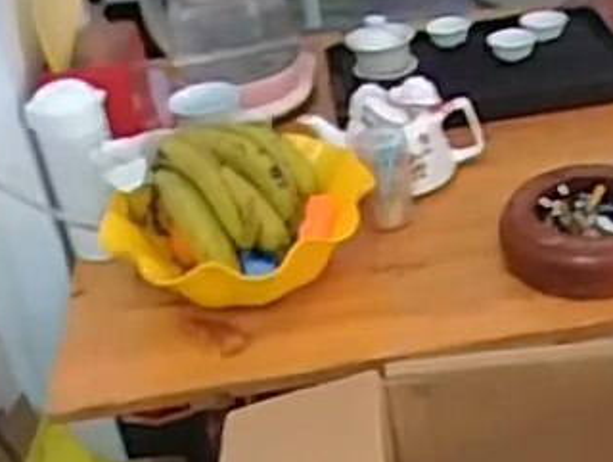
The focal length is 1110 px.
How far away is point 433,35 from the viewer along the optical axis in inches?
55.26

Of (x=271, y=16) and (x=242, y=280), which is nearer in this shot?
(x=242, y=280)

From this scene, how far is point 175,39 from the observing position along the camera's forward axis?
1.380 m

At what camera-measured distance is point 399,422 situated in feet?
3.039

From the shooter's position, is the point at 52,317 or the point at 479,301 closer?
the point at 479,301

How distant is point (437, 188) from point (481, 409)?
0.304 metres

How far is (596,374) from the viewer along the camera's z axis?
2.962 ft

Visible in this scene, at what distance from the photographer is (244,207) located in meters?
0.999

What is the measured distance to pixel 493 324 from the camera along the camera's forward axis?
0.970 metres

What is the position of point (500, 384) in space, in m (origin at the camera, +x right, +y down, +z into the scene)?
(0.161, 0.127, 0.909)

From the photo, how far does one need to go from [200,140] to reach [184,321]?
16.3cm

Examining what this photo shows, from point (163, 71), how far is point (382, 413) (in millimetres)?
555

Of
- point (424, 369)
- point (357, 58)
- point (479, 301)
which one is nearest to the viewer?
point (424, 369)

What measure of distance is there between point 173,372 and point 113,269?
0.142 meters

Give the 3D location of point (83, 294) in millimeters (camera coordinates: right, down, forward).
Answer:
(-207, 59, 1067)

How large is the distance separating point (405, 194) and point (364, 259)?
10.6 cm

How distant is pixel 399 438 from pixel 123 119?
464mm

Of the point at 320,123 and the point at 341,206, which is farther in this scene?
the point at 320,123

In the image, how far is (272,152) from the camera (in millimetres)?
1075

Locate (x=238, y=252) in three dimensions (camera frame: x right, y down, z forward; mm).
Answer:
(-62, 19, 1038)

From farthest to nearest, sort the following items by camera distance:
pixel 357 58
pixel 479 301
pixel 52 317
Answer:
pixel 357 58 → pixel 52 317 → pixel 479 301

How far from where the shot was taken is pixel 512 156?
1.218 m

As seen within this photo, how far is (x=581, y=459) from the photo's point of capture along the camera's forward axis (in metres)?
0.959
